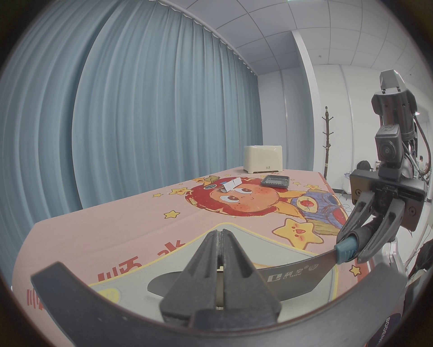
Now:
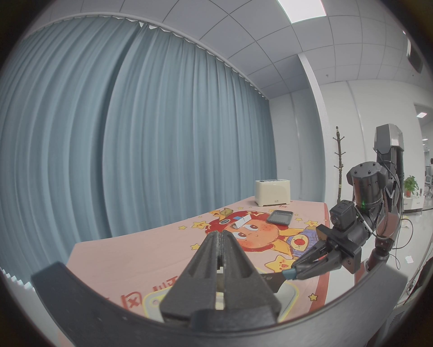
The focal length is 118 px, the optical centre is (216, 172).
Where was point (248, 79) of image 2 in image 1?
[237, 52]
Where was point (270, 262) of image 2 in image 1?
[280, 228]
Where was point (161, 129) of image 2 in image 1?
[138, 94]
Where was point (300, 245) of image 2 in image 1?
[310, 207]
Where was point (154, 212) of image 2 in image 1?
[132, 187]
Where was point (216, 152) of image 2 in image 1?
[200, 122]
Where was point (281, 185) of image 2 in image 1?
[273, 150]
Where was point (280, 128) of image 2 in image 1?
[268, 105]
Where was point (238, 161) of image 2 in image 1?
[224, 134]
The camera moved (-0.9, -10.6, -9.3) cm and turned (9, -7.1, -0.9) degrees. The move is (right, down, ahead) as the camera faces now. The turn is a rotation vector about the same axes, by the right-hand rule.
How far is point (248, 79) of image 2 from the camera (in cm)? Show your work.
In image 1: (237, 52)
Lens distortion: too large to triangulate
Depth by eye ≈ 201.9 cm
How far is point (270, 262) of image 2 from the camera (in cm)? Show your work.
In image 1: (280, 228)
Lens distortion: too large to triangulate
Depth by eye ≈ 24.4 cm
